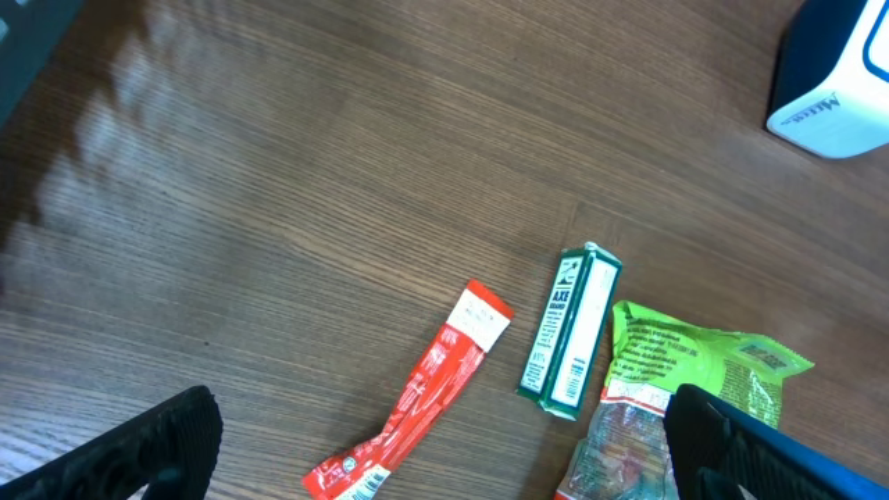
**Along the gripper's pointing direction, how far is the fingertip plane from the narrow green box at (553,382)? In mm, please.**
124 mm

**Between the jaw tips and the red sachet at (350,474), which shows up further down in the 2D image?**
The red sachet at (350,474)

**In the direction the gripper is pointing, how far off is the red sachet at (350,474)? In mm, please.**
91 mm

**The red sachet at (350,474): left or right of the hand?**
Left

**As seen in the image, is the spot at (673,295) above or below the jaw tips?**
Above

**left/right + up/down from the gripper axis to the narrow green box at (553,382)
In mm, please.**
Right by 61 mm, then down by 105 mm

